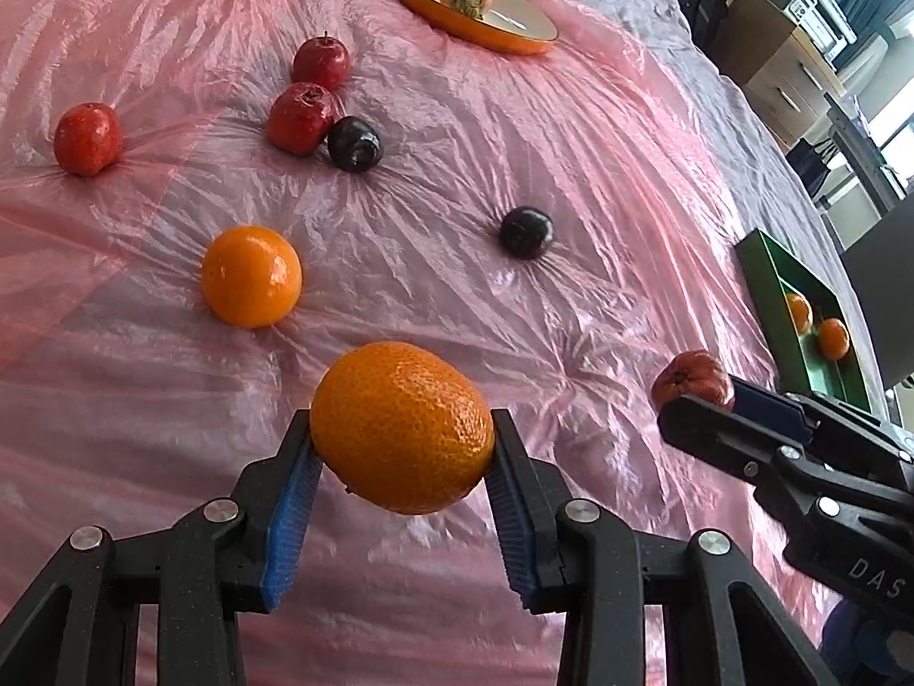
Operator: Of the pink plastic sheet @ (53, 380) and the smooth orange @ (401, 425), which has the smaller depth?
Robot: the smooth orange
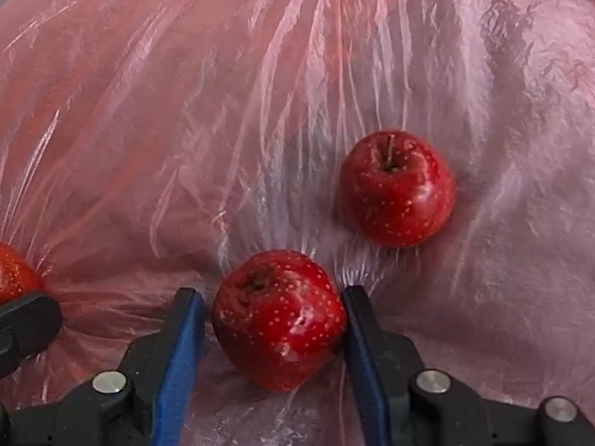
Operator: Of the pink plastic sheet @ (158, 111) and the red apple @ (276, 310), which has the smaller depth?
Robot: the red apple
